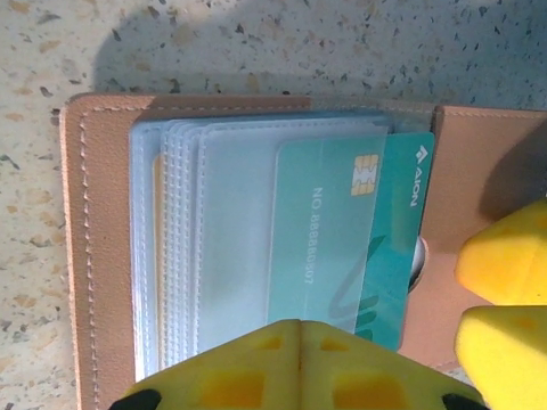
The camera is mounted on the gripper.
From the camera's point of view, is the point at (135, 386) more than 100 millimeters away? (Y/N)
N
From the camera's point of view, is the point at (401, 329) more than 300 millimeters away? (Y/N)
N
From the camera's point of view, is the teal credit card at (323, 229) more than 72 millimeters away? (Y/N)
Y
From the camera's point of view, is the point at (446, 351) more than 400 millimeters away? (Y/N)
N
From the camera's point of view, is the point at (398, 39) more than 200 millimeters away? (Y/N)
N
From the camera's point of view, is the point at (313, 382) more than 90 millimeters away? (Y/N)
N
